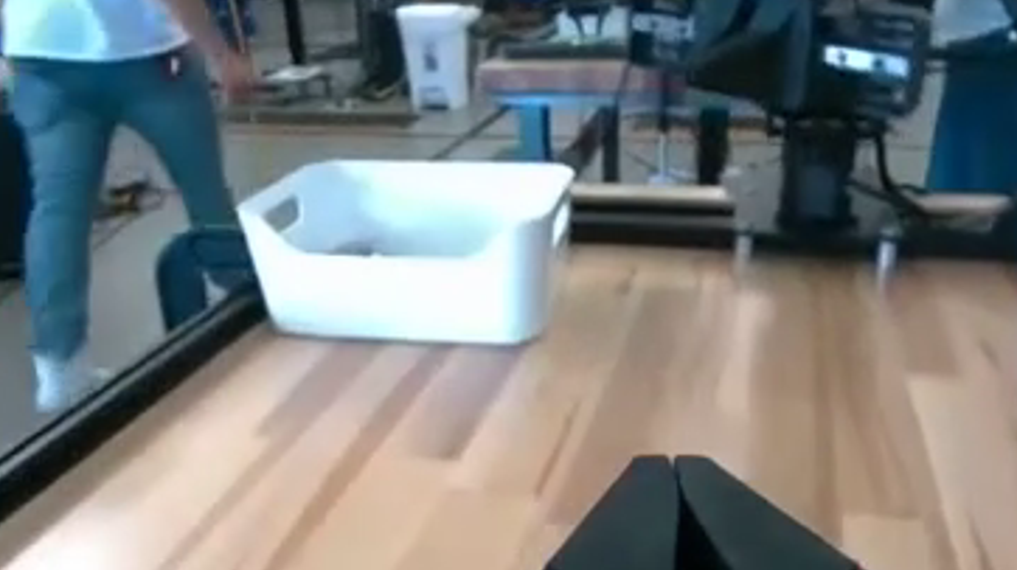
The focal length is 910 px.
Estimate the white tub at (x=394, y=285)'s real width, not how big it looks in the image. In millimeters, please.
About 188 mm.
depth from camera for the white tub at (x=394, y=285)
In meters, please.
About 0.547 m.
